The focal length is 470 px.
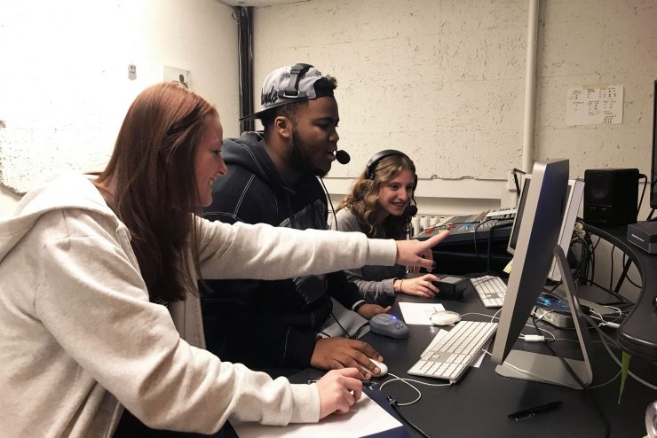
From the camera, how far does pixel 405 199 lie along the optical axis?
2092 millimetres

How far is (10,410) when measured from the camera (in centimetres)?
67

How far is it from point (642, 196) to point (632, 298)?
60cm

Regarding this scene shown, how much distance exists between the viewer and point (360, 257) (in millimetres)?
1211

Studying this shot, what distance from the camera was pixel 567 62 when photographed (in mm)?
2824

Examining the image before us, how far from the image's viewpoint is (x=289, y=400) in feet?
2.42

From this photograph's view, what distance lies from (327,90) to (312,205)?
0.36 meters

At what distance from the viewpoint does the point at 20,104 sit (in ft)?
7.07

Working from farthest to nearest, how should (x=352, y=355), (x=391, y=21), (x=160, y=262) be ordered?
1. (x=391, y=21)
2. (x=352, y=355)
3. (x=160, y=262)

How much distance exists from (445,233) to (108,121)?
6.92 feet

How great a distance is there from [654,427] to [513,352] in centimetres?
54

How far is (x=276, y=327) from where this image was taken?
1117 millimetres

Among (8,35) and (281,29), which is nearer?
(8,35)

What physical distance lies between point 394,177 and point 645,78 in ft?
5.72

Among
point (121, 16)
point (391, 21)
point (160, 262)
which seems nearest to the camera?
point (160, 262)

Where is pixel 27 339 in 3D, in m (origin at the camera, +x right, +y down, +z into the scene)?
(-0.43, 0.17, 0.68)

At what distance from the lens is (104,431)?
2.32 ft

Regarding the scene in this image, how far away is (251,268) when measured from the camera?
1.13 meters

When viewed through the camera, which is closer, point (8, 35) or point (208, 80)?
point (8, 35)

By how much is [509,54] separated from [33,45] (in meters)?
2.62

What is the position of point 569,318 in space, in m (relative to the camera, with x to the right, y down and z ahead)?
(0.66, 0.27, 1.29)

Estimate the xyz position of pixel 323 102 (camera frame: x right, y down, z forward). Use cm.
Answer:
(-1, -35, 142)

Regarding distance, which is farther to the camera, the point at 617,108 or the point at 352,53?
the point at 352,53
